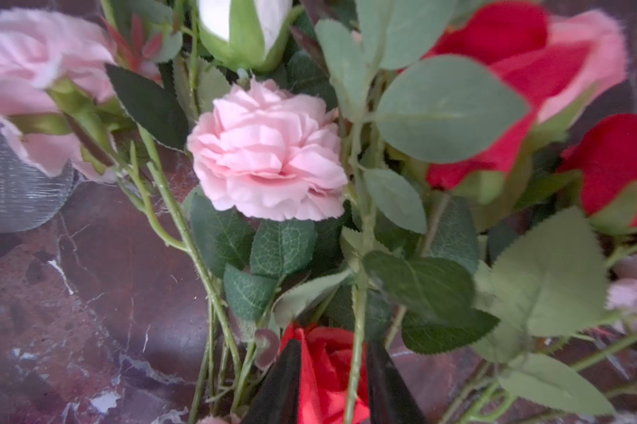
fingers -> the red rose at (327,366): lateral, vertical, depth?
Estimate: 0 mm left, 39 mm down and 18 mm forward.
